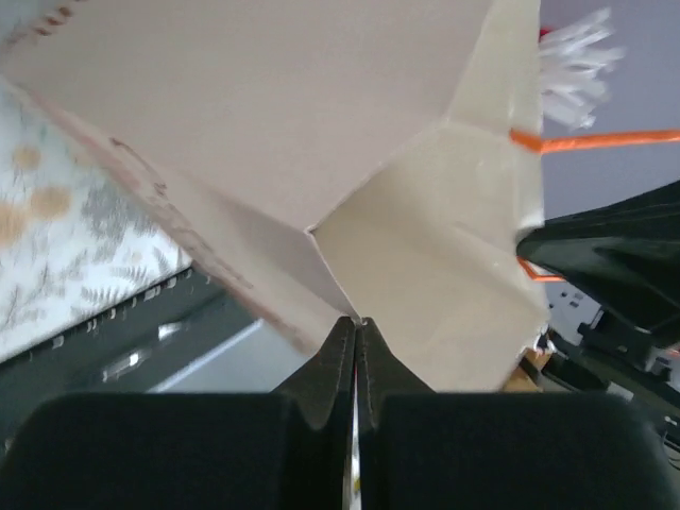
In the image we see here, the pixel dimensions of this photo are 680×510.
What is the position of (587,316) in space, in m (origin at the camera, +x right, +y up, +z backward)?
(0.260, -0.064, -0.465)

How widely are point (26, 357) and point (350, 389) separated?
437 millimetres

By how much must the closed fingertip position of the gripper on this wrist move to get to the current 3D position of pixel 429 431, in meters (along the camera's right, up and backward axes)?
(0.000, 0.008, 0.117)

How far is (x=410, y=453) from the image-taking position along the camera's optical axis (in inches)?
1.26

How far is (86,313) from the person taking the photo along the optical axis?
1.439 ft

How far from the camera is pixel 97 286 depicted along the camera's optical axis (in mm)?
435

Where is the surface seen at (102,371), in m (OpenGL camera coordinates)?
(-0.239, -0.118, -0.471)

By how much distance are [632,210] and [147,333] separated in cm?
45.8

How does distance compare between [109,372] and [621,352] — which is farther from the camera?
[109,372]

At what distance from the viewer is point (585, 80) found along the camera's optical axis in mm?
583

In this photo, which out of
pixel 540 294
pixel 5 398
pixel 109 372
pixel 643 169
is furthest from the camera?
pixel 643 169

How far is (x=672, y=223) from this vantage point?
18.0cm

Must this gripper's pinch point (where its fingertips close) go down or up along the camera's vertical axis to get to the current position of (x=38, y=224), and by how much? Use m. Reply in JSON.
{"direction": "up", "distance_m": 0.045}

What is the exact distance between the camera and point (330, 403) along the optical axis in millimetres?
77

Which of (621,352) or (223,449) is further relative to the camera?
(621,352)

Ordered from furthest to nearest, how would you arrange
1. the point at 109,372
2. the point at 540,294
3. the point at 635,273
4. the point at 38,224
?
the point at 109,372 → the point at 38,224 → the point at 540,294 → the point at 635,273

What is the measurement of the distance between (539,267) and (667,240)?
0.055 meters

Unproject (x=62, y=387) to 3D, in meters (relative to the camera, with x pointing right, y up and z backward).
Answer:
(-0.265, -0.127, -0.446)

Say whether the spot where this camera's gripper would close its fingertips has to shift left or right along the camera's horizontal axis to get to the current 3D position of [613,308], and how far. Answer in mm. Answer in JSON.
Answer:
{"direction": "right", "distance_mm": 126}

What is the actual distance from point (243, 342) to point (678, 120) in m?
0.659

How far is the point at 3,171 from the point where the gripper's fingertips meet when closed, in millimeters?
335

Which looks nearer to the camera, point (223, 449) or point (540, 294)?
point (223, 449)

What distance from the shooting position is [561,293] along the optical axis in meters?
0.471

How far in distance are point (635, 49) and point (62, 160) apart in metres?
0.691

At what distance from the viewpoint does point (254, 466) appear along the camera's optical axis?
3.1 centimetres

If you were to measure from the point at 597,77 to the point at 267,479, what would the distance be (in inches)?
30.47

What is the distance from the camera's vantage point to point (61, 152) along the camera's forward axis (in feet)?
1.219
